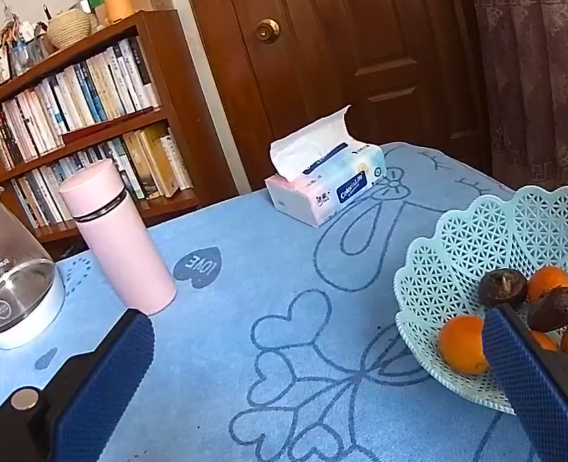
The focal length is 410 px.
**how far between point (287, 95) and point (295, 151)
I need it in inches. Round it.**
About 30 in

**Tell me whether point (295, 151) is closer to the camera than point (315, 389).**
No

**Identify the one closer to the camera: point (538, 144) or point (287, 95).**
Point (538, 144)

**What distance is point (96, 7) from the camera at? I need it in inches. Round it.**
About 38 in

**Where along the depth axis is point (331, 285), counting from the camera? I need it in inches. Round it.**
About 15 in

**I want to know how far point (64, 190) is from the camera. I need it in inches. Round it.**
About 14 in

